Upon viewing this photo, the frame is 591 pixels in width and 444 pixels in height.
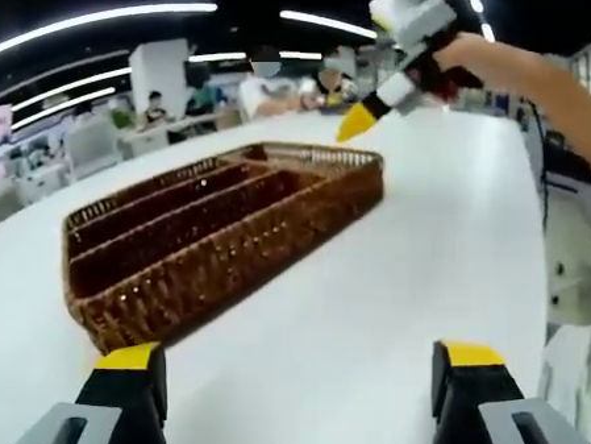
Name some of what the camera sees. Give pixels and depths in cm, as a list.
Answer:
- tray (219, 233): 18.1 cm

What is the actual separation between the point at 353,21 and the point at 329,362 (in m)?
4.98

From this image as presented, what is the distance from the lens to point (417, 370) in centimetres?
12.8

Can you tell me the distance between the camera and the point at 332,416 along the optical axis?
0.11 m

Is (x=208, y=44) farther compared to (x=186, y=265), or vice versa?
(x=208, y=44)

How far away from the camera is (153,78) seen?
10.798 feet

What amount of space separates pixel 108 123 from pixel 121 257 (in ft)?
7.47

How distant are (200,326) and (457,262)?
210 millimetres

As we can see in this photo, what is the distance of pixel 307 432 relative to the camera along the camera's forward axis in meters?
0.10

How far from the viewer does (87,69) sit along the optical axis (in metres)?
3.02

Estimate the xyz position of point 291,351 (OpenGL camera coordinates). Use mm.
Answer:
(-2, -77, -154)

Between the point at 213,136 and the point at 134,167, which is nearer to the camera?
the point at 134,167

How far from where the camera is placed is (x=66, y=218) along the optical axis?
0.886 feet

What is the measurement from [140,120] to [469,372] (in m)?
3.44

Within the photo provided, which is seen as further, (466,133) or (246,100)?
(246,100)

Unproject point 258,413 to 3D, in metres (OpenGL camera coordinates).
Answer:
(-0.018, -0.097, -0.117)

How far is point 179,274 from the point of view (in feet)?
0.54

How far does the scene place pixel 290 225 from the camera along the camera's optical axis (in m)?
0.23
